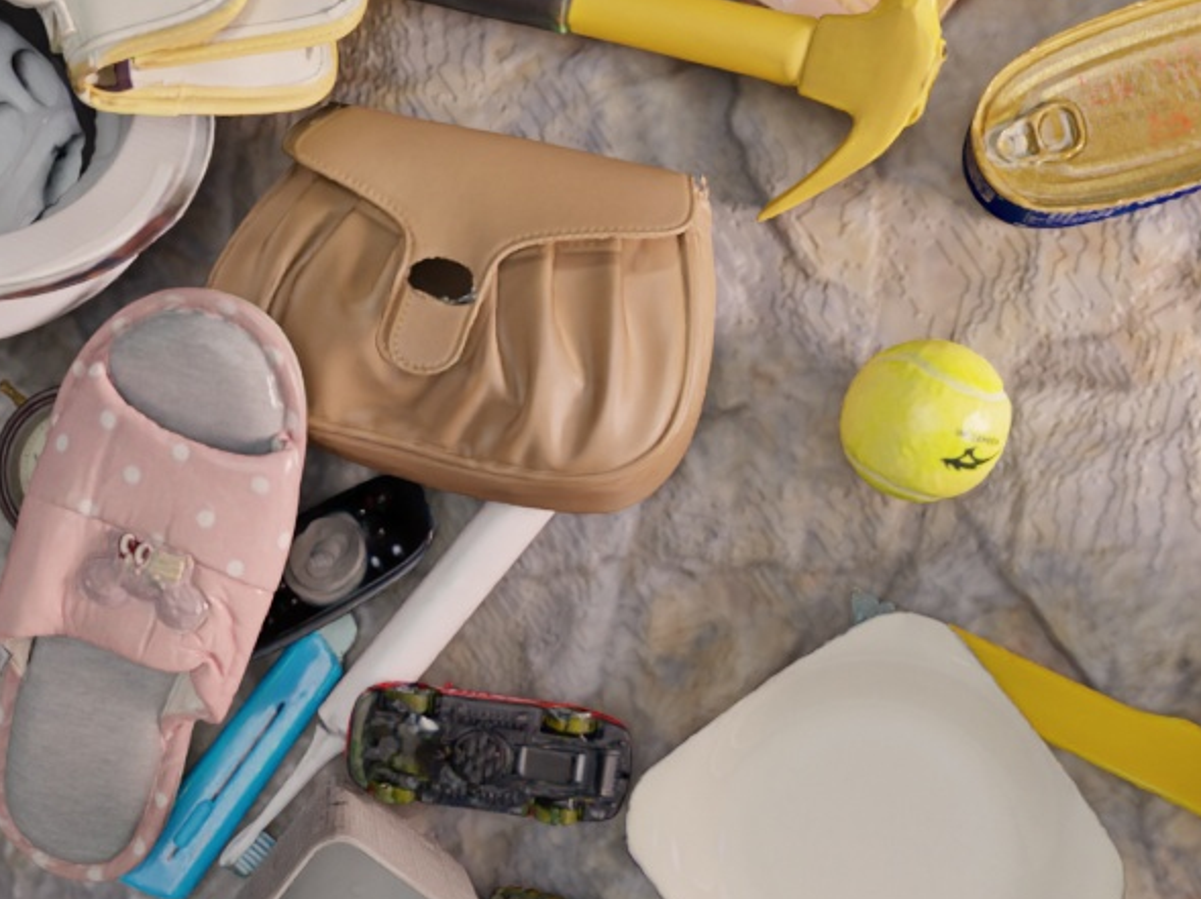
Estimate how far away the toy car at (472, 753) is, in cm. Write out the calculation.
Edges: (347, 736), (631, 772)
Actual span ≈ 12.1 cm
Span in the image = √((631 − 347)² + (772 − 736)²) = 286 px
Focal length ≈ 1870 px
Depth = focal length × actual span ÷ span in the image = 1870 × 12.1 ÷ 286 = 79.1 cm
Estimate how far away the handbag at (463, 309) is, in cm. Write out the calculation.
Edges: (219, 255), (711, 364)
Actual span ≈ 20.4 cm
Span in the image = √((711 − 219)² + (364 − 255)²) = 504 px
Depth = focal length × actual span ÷ span in the image = 1870 × 20.4 ÷ 504 = 75.7 cm
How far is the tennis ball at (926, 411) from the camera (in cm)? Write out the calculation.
Edges: (838, 421), (1012, 421)
Actual span ≈ 6.9 cm
Span in the image = 1012 − 838 = 174 px
Depth = focal length × actual span ÷ span in the image = 1870 × 6.9 ÷ 174 = 74.2 cm
